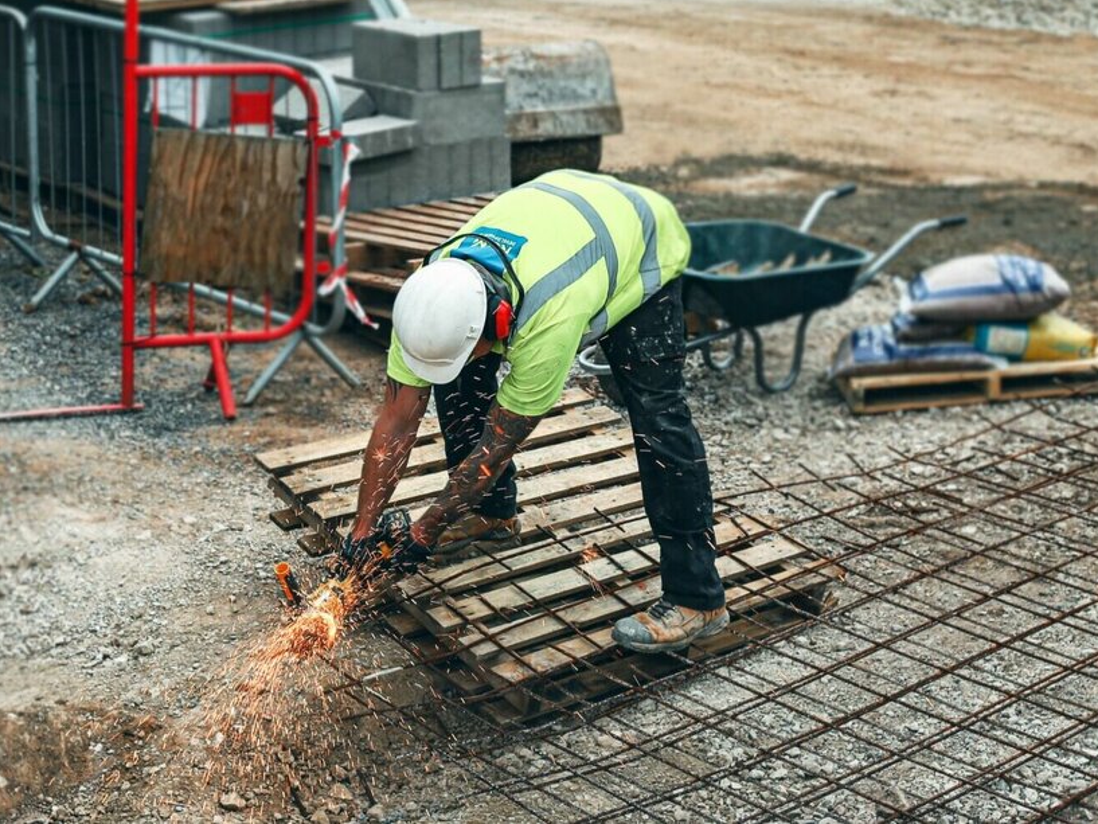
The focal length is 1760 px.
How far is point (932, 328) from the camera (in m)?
7.93
